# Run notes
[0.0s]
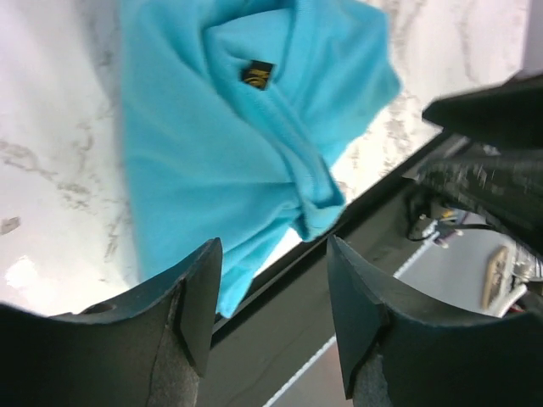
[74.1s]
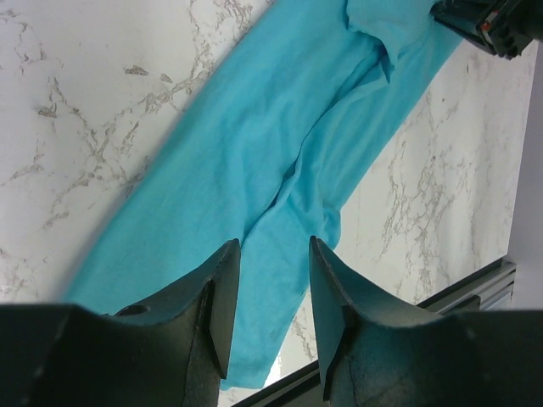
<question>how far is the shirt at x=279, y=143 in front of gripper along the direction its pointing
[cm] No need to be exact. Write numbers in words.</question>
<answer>Sixteen centimetres.</answer>
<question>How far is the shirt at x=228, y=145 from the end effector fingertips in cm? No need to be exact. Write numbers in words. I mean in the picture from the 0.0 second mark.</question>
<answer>Seven centimetres.</answer>
